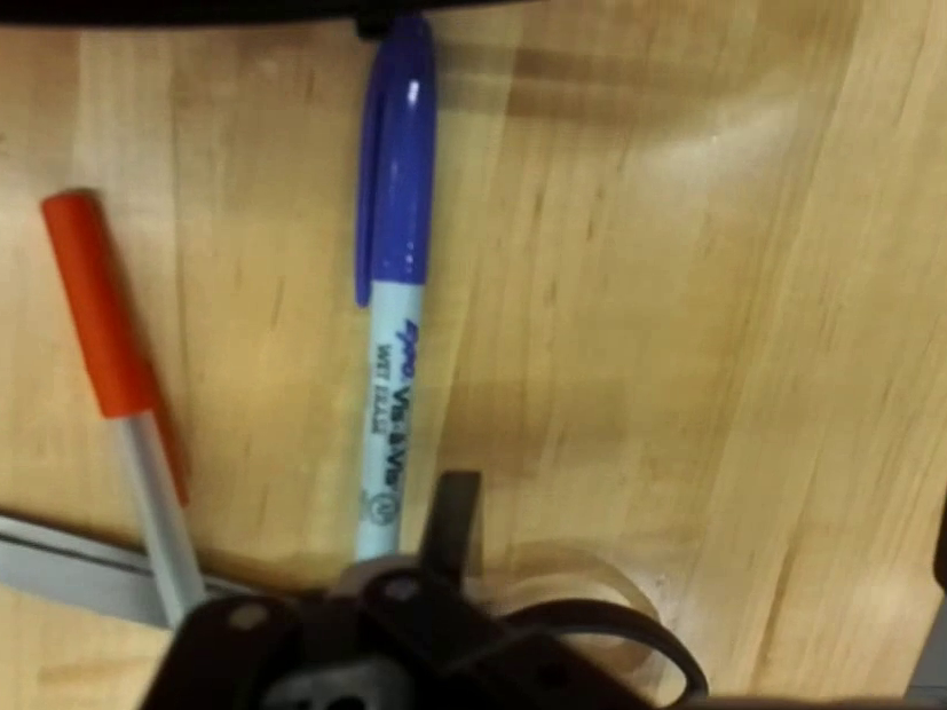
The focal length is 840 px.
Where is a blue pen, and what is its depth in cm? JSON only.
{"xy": [400, 121], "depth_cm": 16.6}
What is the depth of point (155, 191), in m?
0.17
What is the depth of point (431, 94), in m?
0.17
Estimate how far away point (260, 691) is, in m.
0.09
